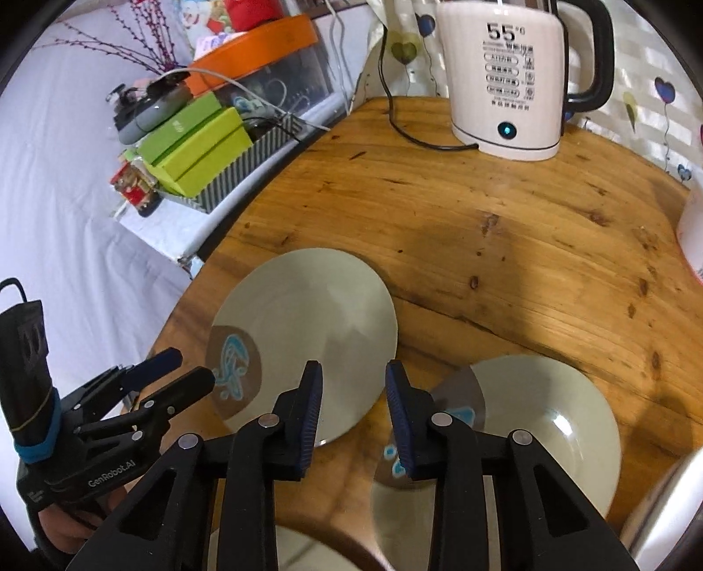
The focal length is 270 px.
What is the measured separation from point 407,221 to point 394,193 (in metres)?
0.04

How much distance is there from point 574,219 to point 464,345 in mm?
165

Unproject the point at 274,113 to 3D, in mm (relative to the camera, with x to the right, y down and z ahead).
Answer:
(-138, -335, 391)

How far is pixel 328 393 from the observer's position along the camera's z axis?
15.9cm

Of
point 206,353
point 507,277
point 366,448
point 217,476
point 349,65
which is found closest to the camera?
point 217,476

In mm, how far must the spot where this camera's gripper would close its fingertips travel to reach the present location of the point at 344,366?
38

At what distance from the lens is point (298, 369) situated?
7.00 inches

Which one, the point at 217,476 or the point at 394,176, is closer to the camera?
the point at 217,476

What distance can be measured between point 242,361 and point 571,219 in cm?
30.5

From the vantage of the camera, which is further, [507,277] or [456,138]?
[456,138]

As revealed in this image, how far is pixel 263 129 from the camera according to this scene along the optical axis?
38.0cm

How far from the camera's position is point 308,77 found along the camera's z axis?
0.42 meters

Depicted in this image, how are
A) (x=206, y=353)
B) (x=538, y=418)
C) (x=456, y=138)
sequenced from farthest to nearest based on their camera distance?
(x=456, y=138)
(x=206, y=353)
(x=538, y=418)

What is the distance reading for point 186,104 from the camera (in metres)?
0.32

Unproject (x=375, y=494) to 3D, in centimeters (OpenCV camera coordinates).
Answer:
(1.3, 10.3, 11.5)

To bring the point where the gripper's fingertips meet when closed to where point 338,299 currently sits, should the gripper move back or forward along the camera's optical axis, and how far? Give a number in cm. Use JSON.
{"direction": "forward", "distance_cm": 6.0}

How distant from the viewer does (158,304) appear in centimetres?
93.1

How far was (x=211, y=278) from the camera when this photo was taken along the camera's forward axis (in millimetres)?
268

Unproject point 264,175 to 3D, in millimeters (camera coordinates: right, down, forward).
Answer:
(-139, -199, 389)

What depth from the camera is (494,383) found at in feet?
0.42

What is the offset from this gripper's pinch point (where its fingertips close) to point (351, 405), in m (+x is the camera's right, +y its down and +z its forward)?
(-0.001, 0.025, 0.018)

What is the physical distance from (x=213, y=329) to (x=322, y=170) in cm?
22.1

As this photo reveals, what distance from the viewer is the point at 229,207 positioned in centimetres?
36.1

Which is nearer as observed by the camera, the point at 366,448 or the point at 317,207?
the point at 366,448

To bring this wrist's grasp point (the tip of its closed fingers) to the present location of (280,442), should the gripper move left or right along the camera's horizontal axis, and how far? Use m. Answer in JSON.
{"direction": "left", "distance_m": 0.022}

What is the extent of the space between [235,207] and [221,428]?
31.8 cm

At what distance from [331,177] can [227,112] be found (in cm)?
22.9
